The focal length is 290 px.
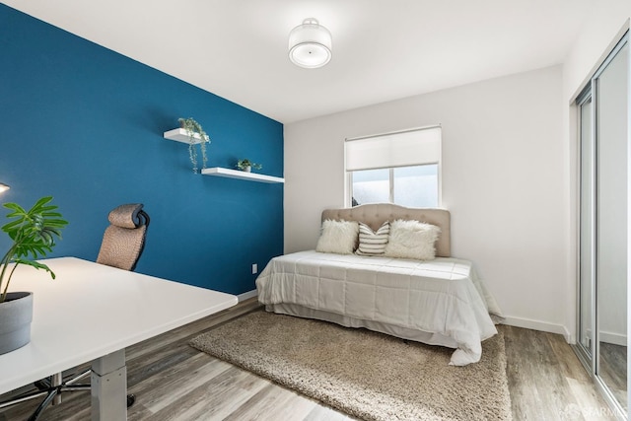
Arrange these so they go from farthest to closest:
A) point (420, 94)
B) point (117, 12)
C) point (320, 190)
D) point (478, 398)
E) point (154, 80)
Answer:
point (320, 190) > point (420, 94) > point (154, 80) > point (117, 12) > point (478, 398)

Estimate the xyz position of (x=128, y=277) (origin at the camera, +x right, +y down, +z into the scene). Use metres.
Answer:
(-0.85, 0.31, 1.32)

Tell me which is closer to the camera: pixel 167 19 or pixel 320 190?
pixel 167 19

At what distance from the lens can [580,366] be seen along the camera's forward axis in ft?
6.63

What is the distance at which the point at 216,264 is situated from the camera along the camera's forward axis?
3305mm

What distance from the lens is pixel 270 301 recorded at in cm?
303

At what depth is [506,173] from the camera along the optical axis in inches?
112

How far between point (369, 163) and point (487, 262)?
5.63ft

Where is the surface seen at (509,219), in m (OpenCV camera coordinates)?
(1.89, 0.09, 2.83)

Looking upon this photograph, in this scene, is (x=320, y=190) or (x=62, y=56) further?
(x=320, y=190)

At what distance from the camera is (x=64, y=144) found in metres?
2.16

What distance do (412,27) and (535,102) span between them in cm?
153

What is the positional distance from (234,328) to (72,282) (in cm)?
163

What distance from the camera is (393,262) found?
110 inches

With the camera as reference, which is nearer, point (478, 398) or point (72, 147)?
point (478, 398)

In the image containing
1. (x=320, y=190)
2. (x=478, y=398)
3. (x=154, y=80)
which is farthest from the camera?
(x=320, y=190)

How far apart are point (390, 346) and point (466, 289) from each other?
75cm

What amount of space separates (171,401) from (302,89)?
9.61 ft

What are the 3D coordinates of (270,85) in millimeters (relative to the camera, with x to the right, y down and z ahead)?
(-473, -1321, 3064)

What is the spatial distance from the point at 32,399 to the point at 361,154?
354cm

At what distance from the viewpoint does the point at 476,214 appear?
9.82ft

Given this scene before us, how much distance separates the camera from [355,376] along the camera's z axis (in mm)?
1908

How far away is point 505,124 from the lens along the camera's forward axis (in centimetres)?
286
